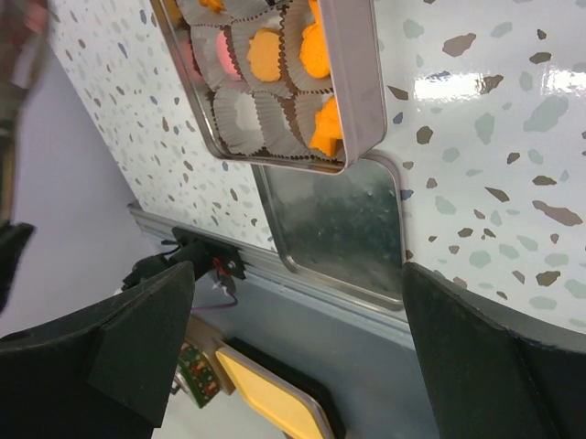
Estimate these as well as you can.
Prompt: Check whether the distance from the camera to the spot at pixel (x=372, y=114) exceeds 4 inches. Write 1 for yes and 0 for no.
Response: 1

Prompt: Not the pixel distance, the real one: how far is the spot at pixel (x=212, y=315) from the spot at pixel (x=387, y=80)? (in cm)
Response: 75.6 centimeters

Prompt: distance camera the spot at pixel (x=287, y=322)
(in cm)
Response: 63.0 centimeters

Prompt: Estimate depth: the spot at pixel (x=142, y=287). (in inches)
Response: 4.3 inches

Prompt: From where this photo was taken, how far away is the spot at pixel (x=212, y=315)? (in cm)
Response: 88.9 centimeters

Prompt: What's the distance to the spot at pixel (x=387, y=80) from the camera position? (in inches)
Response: 10.7 inches

